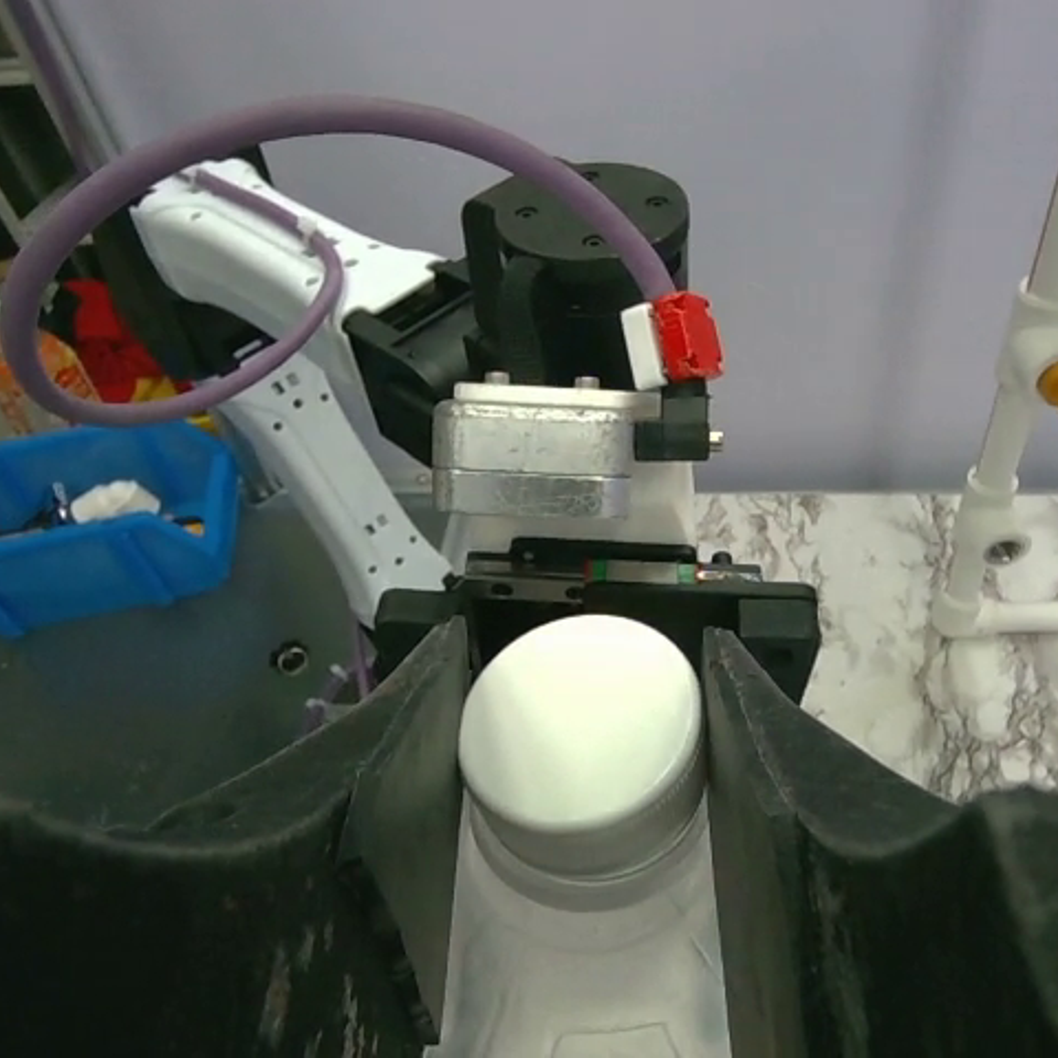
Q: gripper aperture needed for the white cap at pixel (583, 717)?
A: Around 3.5 cm.
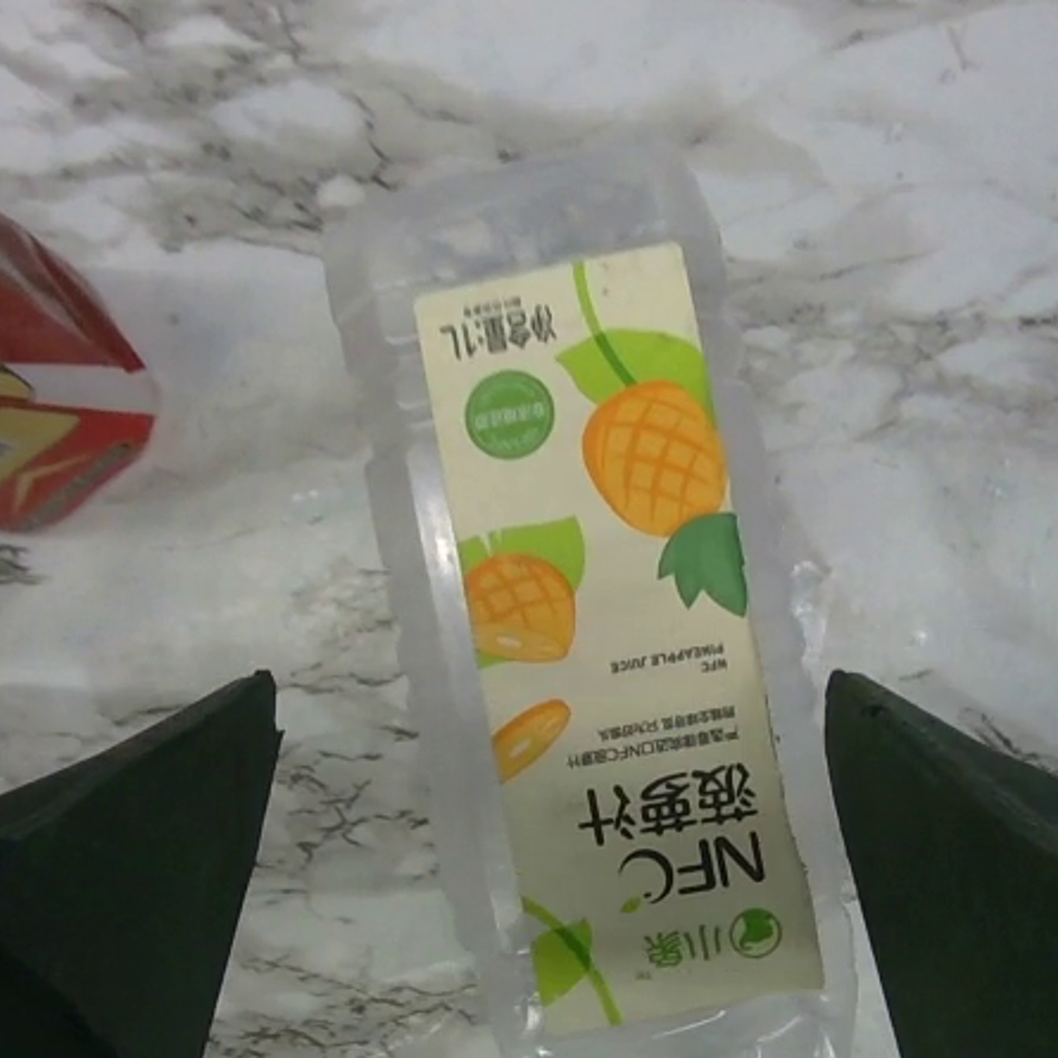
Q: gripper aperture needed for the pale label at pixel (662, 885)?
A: Around 4.7 cm.
